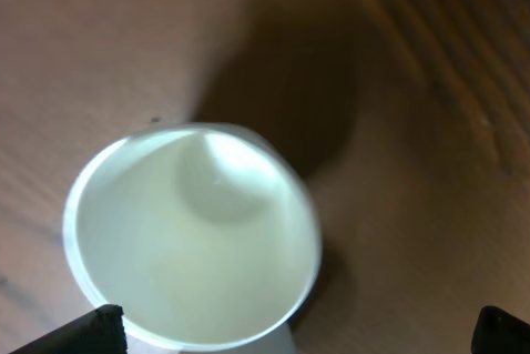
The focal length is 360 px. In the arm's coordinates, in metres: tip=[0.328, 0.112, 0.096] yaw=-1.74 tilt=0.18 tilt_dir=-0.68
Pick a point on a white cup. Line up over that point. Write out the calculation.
White cup: pixel (170, 192)
Going straight down, the gripper lands at: (275, 212)
Gap right in the picture ≈ -0.052 m
Gap up in the picture ≈ 0.011 m
Picture right, in the arm's axes = (cos(yaw), sin(yaw)) = (cos(-1.74), sin(-1.74)) = (-0.168, -0.986)
Picture up, in the arm's axes = (-sin(yaw), cos(yaw)) = (0.986, -0.168)
Move = gap right × picture right + gap up × picture up = -0.052 × (-0.168, -0.986) + 0.011 × (0.986, -0.168) = (0.020, 0.049) m
Goal = tip + move = (0.328, 0.112) + (0.020, 0.049) = (0.348, 0.161) m
Length of the move = √(0.020² + 0.049²) = 0.053 m
Lined up to begin with (within 0.02 m)? 0.053 ≥ 0.02, so no
